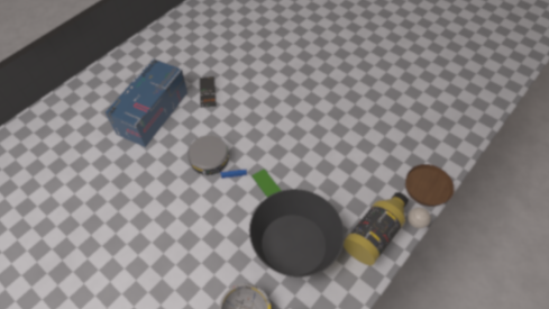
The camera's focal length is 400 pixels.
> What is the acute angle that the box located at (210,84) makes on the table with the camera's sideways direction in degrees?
about 83 degrees
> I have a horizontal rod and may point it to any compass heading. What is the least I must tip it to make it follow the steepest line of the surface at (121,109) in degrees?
about 0 degrees
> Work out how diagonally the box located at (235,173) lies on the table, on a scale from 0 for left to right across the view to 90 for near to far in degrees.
about 10 degrees
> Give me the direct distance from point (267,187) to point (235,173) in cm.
about 7.3 cm
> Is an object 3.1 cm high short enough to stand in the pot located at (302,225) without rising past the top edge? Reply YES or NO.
YES
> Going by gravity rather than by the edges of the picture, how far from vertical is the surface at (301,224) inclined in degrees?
about 89 degrees
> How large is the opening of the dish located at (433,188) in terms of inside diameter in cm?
about 9.2 cm
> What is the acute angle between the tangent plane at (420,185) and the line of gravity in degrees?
about 90 degrees
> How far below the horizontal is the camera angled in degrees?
about 56 degrees
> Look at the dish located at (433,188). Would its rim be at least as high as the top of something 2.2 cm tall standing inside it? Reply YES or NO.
NO
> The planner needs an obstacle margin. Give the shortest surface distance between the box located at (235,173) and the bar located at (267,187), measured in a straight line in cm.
about 1.0 cm
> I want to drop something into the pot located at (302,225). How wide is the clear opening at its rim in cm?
about 16.1 cm
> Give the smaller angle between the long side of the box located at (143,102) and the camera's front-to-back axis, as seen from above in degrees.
about 23 degrees
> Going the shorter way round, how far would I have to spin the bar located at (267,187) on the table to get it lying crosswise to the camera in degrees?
about 56 degrees
